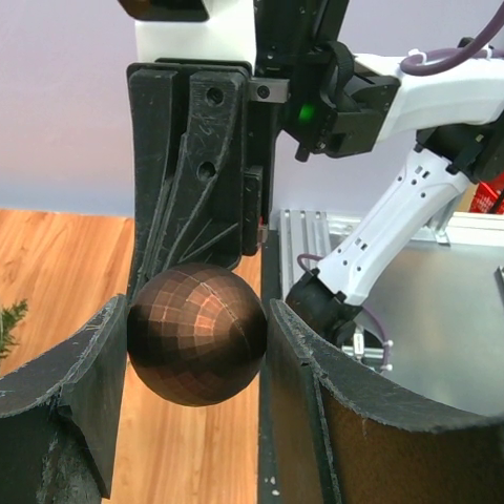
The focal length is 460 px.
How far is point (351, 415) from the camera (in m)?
0.066
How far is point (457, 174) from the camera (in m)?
0.487
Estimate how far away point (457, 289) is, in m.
0.757
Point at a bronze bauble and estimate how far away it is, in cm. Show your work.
Location: (197, 334)
Opposite edges: (197, 263), (197, 406)
Span in the image = 406 − 263 = 143 px
True span ≈ 4.5 cm
Distance from the camera = focal length × true span / span in the image = 460 × 4.5 / 143 = 14.5 cm
